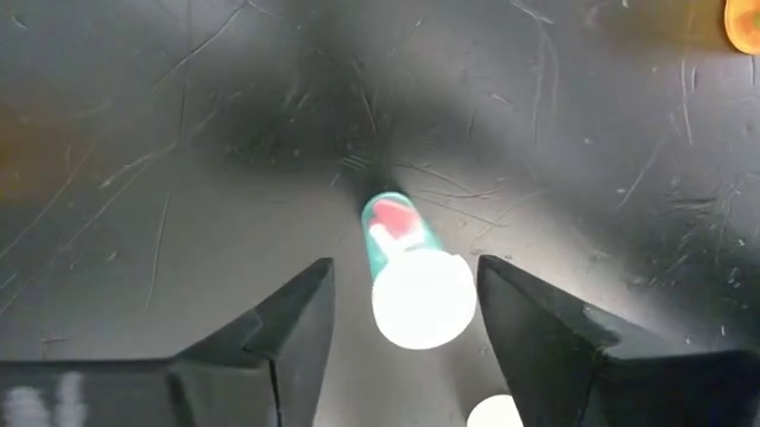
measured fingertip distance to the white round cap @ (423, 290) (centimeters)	1.9
